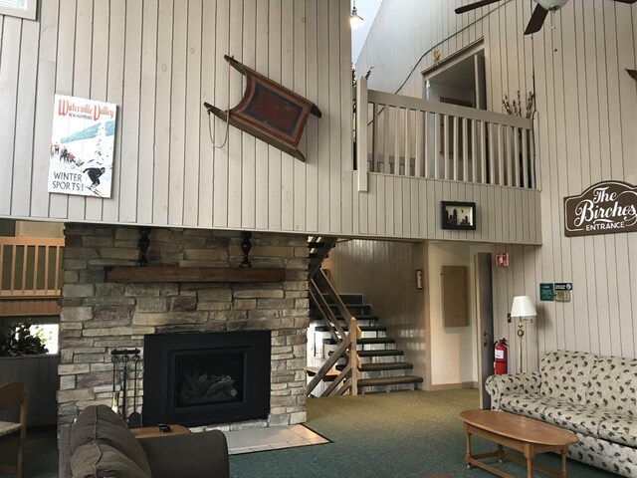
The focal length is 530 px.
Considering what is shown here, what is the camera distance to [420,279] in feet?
26.0

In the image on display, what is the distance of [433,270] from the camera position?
310 inches

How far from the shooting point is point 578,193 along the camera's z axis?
18.3 ft

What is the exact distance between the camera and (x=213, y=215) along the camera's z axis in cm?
443

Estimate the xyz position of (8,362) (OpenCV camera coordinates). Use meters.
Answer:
(-3.15, 1.26, 5.40)

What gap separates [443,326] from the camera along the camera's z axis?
25.6 feet

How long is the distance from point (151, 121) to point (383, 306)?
5.70 metres

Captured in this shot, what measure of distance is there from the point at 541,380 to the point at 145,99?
15.1 ft

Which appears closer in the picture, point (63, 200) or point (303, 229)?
point (63, 200)

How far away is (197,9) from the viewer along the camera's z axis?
4.52 metres

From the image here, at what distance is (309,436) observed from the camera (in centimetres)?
520

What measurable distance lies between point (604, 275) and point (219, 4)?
4.47 meters

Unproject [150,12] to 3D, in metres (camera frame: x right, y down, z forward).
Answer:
(-1.37, -1.85, 4.34)

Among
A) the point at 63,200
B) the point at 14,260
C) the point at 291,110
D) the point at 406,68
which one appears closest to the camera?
the point at 63,200

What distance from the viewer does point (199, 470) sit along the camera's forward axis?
289 centimetres

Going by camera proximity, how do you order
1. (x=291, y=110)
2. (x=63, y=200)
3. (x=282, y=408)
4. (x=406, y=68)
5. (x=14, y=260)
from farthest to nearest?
1. (x=406, y=68)
2. (x=14, y=260)
3. (x=282, y=408)
4. (x=291, y=110)
5. (x=63, y=200)

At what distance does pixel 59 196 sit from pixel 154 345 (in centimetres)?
185

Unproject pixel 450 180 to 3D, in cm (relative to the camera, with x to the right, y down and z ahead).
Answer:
(137, -61, 554)

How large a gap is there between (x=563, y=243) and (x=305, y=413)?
3350 millimetres

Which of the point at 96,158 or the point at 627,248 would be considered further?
the point at 627,248

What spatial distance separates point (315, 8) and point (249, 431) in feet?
13.8

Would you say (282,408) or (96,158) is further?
(282,408)

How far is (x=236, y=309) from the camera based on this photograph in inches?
219
